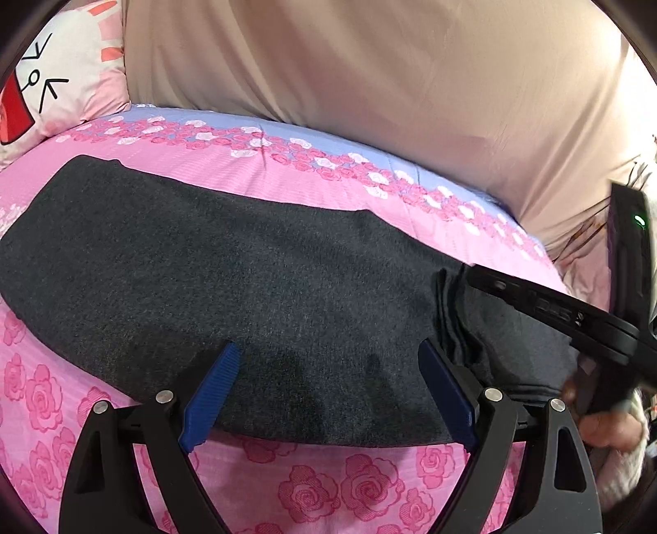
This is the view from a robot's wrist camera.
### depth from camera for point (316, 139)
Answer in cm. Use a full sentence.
The depth of point (316, 139) is 41.6 centimetres.

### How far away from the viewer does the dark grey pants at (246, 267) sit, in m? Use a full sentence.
The distance between the lens and the dark grey pants at (246, 267) is 0.157 metres.

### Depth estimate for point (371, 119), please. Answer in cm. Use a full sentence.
Measured from the camera, point (371, 119) is 39.9 centimetres away.

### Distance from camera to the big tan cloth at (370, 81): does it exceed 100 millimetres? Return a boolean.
true

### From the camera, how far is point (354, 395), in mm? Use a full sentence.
Point (354, 395) appears at a camera distance of 129 millimetres.

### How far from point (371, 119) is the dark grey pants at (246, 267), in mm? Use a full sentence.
The Euclidean distance from the dark grey pants at (246, 267) to point (371, 119) measures 395 millimetres.

